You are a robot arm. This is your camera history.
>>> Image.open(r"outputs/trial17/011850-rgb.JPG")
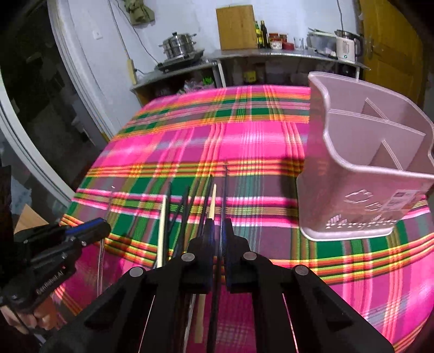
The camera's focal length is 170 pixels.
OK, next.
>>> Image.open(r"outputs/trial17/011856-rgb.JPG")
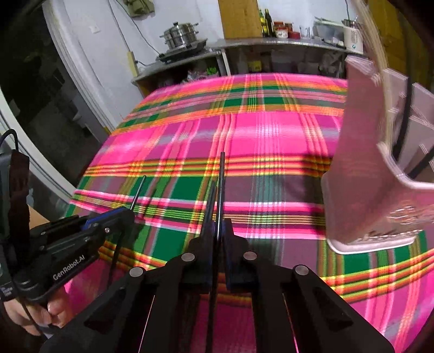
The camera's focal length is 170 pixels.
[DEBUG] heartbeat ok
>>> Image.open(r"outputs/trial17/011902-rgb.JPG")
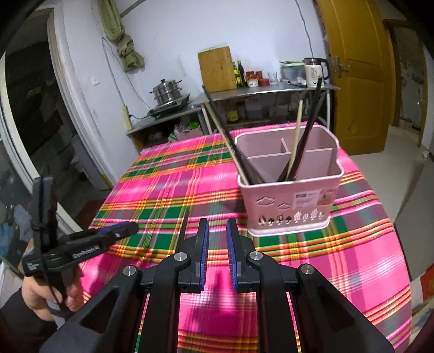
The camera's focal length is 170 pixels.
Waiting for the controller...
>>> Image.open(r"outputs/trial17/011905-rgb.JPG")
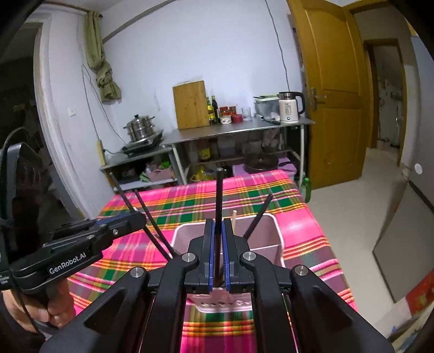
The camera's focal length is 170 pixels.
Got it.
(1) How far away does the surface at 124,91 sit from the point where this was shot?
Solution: 53.8 in
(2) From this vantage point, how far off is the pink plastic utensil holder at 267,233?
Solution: 9.5 in
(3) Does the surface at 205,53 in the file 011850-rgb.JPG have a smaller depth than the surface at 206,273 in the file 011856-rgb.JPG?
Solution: No
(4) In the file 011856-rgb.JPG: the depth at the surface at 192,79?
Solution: 40.8 in
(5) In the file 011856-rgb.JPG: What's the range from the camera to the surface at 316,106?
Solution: 9.7 in
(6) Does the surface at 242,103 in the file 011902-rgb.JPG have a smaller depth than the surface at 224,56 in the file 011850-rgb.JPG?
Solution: No
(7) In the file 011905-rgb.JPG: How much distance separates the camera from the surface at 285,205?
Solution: 17.1 in
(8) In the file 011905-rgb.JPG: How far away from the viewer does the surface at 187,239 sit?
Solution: 10.1 in
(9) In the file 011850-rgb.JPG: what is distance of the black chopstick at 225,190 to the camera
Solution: 8.8 in
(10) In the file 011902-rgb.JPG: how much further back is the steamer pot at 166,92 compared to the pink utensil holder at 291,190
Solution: 41.2 in
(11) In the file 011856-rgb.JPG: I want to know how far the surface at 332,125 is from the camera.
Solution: 8.3 in
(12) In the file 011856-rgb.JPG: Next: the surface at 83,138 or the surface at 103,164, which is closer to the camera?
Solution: The surface at 103,164
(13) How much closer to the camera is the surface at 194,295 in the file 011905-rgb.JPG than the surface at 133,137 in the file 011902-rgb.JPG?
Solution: 47.7 in
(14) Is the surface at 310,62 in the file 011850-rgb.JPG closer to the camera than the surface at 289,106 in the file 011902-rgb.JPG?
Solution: Yes
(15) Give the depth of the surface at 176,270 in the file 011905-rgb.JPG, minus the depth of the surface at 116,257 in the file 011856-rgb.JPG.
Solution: -4.3 in
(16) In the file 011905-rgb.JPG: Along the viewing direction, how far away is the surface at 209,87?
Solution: 54.7 in
